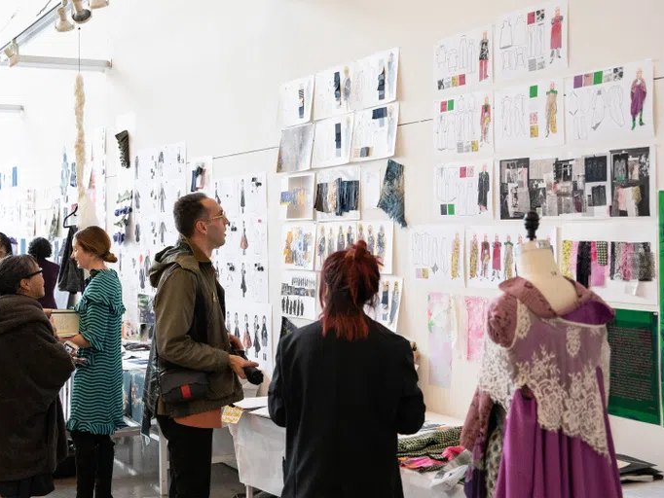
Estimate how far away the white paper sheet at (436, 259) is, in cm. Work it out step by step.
Edges: (436, 225), (436, 284)
Real size ~ 28.3 cm
Apparent size = 284 - 225 = 59 px
Focal length ~ 870 px
Depth = focal length * real size / apparent size = 870 * 28.3 / 59 = 417.3 cm
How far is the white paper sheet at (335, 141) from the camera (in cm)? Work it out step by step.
Edges: (334, 116), (330, 166)
Real size ~ 27.9 cm
Apparent size = sqrt((334 - 330)**2 + (166 - 116)**2) = 50 px
Depth = focal length * real size / apparent size = 870 * 27.9 / 50 = 485.5 cm
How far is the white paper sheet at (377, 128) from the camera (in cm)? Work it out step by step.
Edges: (374, 107), (374, 159)
Real size ~ 27.2 cm
Apparent size = 159 - 107 = 52 px
Depth = focal length * real size / apparent size = 870 * 27.2 / 52 = 455.1 cm
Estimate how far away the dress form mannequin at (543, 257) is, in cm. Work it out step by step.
Edges: (525, 214), (572, 307)
Real size ~ 31.1 cm
Apparent size = sqrt((572 - 525)**2 + (307 - 214)**2) = 104 px
Depth = focal length * real size / apparent size = 870 * 31.1 / 104 = 260.2 cm
